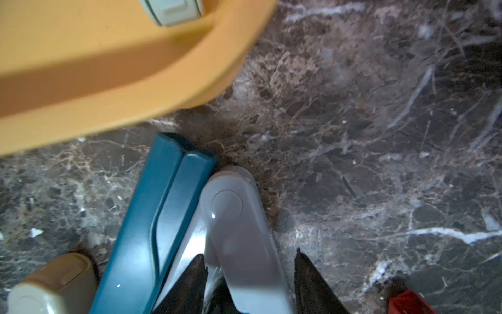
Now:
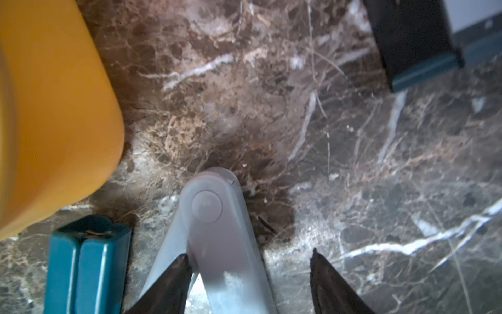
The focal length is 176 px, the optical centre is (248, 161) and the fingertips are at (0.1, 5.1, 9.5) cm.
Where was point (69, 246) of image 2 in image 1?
[174, 153]
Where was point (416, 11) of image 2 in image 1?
out of view
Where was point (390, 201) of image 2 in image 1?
[467, 190]
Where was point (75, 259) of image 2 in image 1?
[174, 171]
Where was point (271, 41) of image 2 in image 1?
[407, 2]
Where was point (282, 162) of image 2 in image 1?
[381, 128]
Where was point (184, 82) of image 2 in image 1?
[309, 18]
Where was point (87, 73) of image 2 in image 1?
out of view
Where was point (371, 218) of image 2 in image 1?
[445, 202]
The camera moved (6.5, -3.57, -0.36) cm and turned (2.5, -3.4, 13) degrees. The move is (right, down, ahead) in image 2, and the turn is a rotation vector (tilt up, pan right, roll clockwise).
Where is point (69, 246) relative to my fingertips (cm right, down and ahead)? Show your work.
In image 1: (174, 153)
Lens distortion: small
Corrected for the turn = (174, 153) rotated by (-2.5, 3.4, -13) degrees = (187, 176)
Parallax in x = 187 - 69 = 118 px
Pixels from centre = 187 - 248 = -61 px
Depth = (focal length * move right - pixels from centre * move ahead) / parallax = (176 * 6.5 - (-61) * (-0.36)) / 118 = (1144 - 21.96) / 118 = 1122.04 / 118 = 9.5 cm
Right of the camera ≈ -9.7 cm
Down from the camera ≈ 4.3 cm
Offset = (right, down, depth) - fingertips = (-9.7, 4.3, 9.5) - (0.1, 5.1, 9.5) = (-9.8, -0.8, 0.0) cm
Between the fingers? no
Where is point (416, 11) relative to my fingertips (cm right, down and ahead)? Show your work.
In image 1: out of view, so can't triangulate
Estimated depth ≈ 7.9 cm
Right of the camera ≈ 7.6 cm
Down from the camera ≈ -6.3 cm
Offset = (right, down, depth) - fingertips = (7.6, -6.3, 7.9) - (0.1, 5.1, 9.5) = (7.5, -11.4, -1.6) cm
Between the fingers? no
